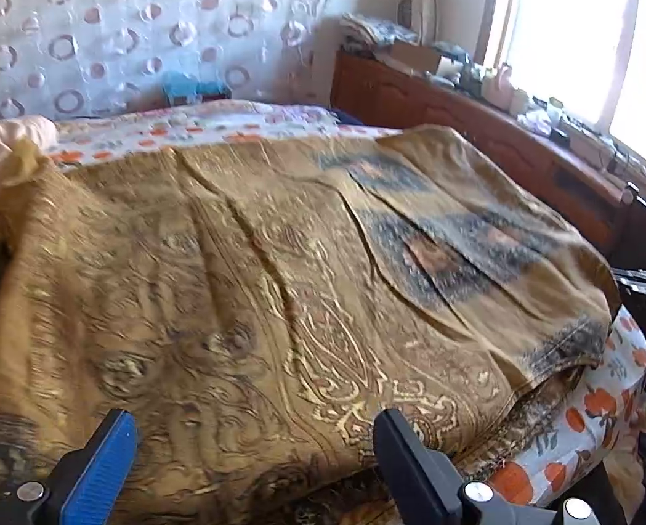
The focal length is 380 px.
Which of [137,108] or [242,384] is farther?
[137,108]

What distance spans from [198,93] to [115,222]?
1715 mm

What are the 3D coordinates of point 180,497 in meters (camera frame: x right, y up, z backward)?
(-0.042, -0.072, -0.095)

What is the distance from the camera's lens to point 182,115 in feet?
3.726

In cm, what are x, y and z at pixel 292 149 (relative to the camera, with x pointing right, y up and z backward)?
(-2.6, 10.7, -35.0)

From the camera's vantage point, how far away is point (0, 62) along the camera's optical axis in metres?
1.099

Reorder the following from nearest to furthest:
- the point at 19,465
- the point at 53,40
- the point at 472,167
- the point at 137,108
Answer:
the point at 19,465 → the point at 472,167 → the point at 53,40 → the point at 137,108

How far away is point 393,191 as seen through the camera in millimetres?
317

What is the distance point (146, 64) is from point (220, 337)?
6.156 ft

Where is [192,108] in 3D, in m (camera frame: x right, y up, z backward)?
(-0.427, 0.554, -1.204)

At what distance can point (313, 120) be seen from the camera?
131.7 cm

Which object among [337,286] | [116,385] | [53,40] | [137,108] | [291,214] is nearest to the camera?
[116,385]

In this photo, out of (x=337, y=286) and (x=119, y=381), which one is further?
(x=337, y=286)

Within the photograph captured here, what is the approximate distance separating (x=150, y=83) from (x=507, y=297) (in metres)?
1.883

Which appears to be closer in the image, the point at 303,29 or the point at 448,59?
the point at 448,59

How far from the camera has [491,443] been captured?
151 millimetres

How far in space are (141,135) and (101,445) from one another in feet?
3.613

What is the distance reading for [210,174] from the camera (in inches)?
11.05

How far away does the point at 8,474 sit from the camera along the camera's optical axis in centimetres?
7.1

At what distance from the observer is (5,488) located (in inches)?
2.69

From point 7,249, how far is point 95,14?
1778 millimetres

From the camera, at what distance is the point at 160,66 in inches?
61.80

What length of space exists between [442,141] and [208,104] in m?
1.084
